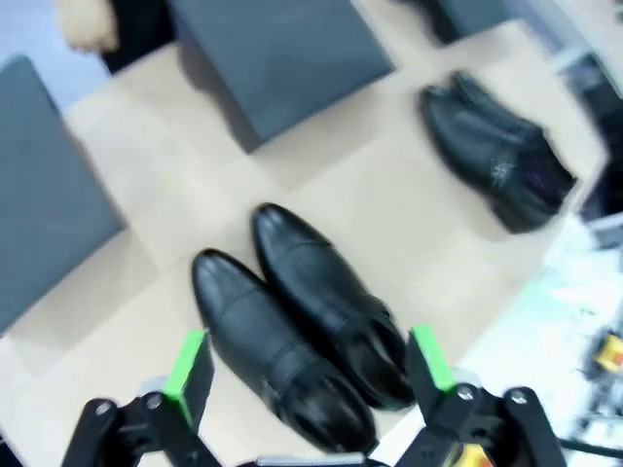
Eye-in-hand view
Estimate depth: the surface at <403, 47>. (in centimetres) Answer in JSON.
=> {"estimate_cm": 50.8}
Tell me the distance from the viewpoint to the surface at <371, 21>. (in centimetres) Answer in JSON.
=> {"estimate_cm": 50.4}
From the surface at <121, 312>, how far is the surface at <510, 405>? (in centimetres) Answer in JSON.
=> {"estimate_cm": 37.6}
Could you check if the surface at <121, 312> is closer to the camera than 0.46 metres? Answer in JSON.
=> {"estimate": true}
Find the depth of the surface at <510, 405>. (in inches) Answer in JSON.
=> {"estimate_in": 3.5}
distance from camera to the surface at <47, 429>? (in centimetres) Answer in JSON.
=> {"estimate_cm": 29.0}
